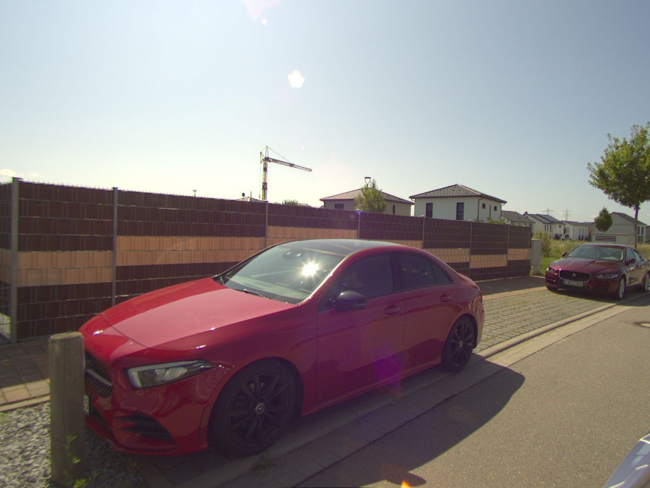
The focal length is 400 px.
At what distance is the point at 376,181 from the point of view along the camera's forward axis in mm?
26210

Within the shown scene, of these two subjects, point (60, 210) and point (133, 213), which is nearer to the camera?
point (60, 210)

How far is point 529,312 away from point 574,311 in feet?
3.61

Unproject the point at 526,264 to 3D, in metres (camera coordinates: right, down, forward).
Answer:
(7.50, 0.72, 14.93)

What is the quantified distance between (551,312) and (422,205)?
4875 centimetres

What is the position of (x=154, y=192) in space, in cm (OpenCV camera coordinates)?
(-246, -72, 583)

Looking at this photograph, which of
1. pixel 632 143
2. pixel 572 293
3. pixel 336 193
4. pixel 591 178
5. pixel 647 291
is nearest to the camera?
pixel 572 293

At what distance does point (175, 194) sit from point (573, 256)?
10.9m

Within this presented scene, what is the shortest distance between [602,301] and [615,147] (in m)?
8.43

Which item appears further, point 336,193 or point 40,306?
point 336,193

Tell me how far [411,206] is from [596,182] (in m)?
52.1

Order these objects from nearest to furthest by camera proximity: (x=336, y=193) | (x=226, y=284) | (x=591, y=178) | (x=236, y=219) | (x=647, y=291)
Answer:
1. (x=226, y=284)
2. (x=236, y=219)
3. (x=647, y=291)
4. (x=591, y=178)
5. (x=336, y=193)

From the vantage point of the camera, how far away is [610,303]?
9545 mm

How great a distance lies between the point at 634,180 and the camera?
14.8 meters

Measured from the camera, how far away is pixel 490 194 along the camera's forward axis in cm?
5428

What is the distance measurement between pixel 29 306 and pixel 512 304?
867 cm

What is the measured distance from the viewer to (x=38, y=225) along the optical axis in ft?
16.0

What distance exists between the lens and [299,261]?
4048mm

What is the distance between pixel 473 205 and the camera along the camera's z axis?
168 feet

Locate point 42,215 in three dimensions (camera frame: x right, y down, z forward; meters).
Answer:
(-3.41, -0.33, 4.90)

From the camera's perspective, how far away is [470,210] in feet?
169

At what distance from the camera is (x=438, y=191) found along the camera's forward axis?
54.9 m

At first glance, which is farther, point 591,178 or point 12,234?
point 591,178
